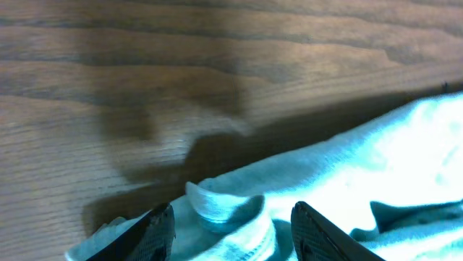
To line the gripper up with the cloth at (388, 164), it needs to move 3.4 inches right.
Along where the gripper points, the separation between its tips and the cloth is 1.4 inches.
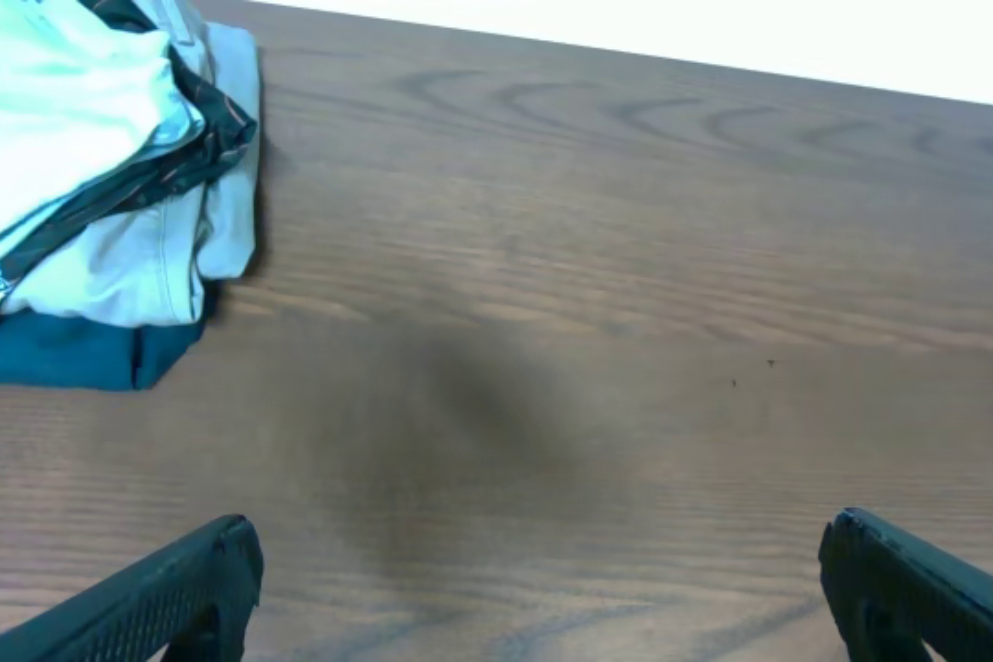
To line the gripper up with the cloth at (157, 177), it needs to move 8.7 inches left.
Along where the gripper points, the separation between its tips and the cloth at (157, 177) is 10.8 inches.
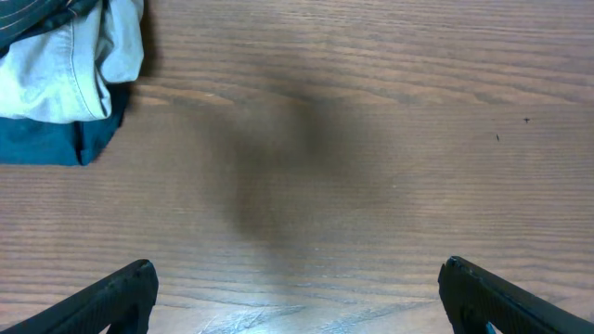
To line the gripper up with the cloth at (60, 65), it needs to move 7.0 inches left.
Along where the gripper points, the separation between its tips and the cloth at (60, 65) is 6.4 inches.
